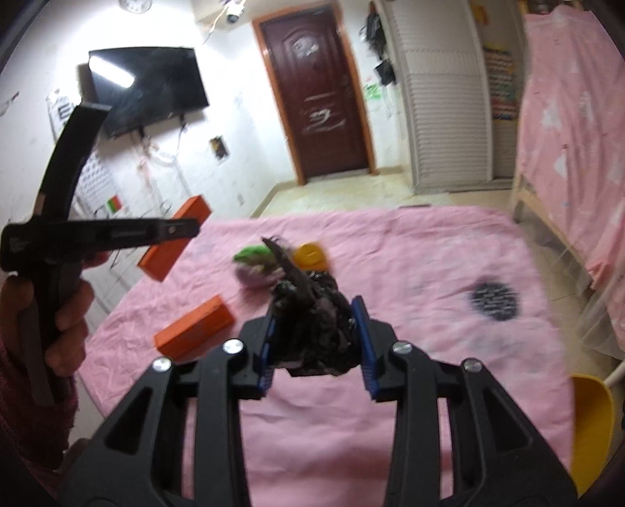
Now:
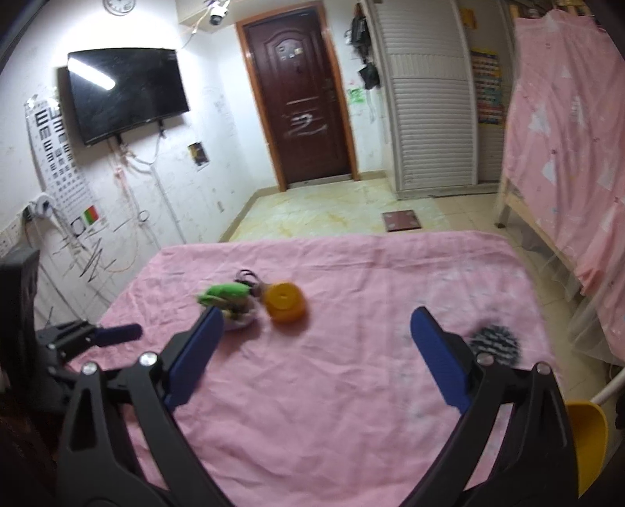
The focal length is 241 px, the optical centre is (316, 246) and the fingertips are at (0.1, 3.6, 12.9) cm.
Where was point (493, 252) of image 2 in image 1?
[495, 224]
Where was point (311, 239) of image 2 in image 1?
[334, 212]
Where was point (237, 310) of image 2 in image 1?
[268, 267]
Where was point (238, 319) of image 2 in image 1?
[268, 275]
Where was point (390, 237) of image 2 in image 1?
[403, 211]
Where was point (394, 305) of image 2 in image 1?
[406, 263]
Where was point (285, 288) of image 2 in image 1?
[312, 248]
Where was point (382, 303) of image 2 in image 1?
[395, 262]
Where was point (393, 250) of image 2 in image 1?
[406, 220]
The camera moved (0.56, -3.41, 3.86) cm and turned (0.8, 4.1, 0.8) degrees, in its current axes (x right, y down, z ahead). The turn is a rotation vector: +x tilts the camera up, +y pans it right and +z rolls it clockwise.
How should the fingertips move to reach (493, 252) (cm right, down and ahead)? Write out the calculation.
In image 1: (495, 224)
Lens distortion: too large to triangulate
Depth by eye ≈ 22.3 cm
Right of the camera ≈ 20.4 cm
Down from the camera ≈ 0.7 cm
Offset = (right, down, depth) - fingertips = (20.4, 0.7, 22.3) - (0.1, 3.6, 12.9) = (20.3, -2.9, 9.4) cm
If I closed now, would that point be between the fingertips? no
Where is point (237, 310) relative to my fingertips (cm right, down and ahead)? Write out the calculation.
In image 1: (268, 267)
Lens distortion: too large to triangulate
Depth by eye ≈ 21.7 cm
Right of the camera ≈ -7.6 cm
Down from the camera ≈ 6.2 cm
Offset = (right, down, depth) - fingertips = (-7.6, 6.2, 21.7) - (0.1, 3.6, 12.9) = (-7.7, 2.6, 8.8) cm
If I closed now, would that point be between the fingertips? no
